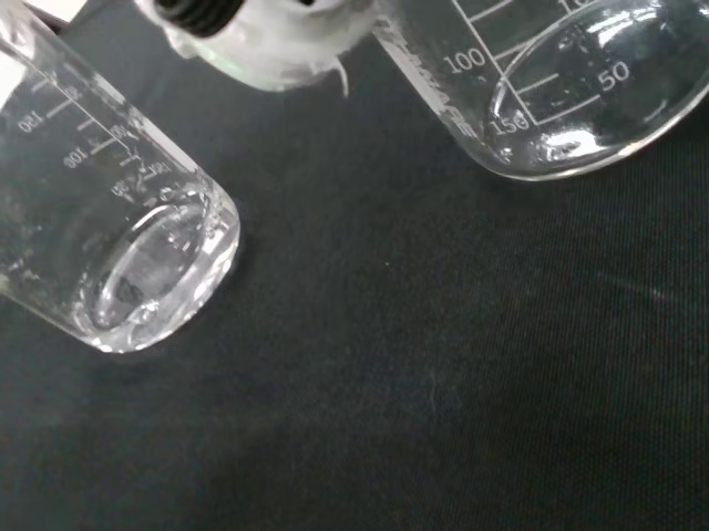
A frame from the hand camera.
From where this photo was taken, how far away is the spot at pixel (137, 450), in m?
about 0.173 meters
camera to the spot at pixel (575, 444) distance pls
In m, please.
about 0.110 meters
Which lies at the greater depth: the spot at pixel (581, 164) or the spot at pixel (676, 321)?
the spot at pixel (581, 164)
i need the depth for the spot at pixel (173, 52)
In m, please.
about 0.358 meters
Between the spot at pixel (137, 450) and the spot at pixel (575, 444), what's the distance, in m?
about 0.112 meters
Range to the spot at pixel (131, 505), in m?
about 0.162 meters
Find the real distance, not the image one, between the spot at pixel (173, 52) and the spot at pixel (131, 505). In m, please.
about 0.263 meters
